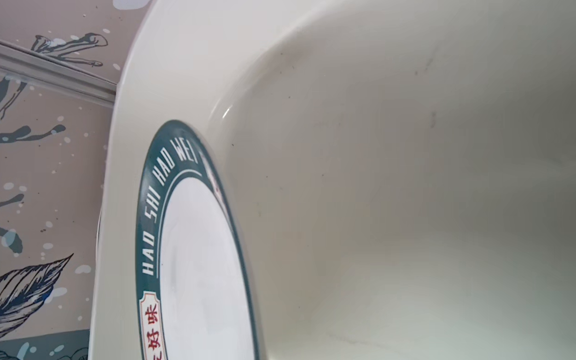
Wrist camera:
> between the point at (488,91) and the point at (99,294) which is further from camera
The point at (99,294).
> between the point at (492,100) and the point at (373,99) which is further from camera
The point at (373,99).
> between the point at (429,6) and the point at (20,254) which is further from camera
The point at (20,254).
